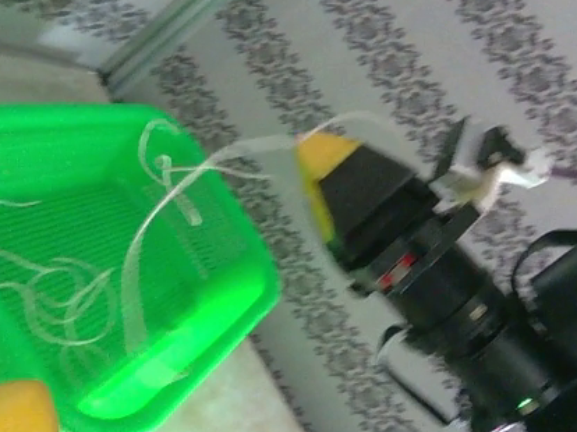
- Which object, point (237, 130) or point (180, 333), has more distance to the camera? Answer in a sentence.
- Of point (237, 130) and point (180, 333), the camera is farther from point (237, 130).
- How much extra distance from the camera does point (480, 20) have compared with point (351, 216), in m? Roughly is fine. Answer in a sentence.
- The front-to-back separation from point (351, 216) back to point (480, 20) is 0.35 m.
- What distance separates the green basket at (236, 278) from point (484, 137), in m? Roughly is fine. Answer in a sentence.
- The distance from the green basket at (236, 278) to point (484, 137) is 0.40 m.
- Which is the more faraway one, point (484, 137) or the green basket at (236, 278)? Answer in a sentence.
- When point (484, 137) and the green basket at (236, 278) are compared by camera distance, the farther is the green basket at (236, 278).
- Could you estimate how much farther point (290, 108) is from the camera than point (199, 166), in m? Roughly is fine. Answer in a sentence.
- The front-to-back separation from point (199, 166) back to point (290, 108) is 0.11 m.
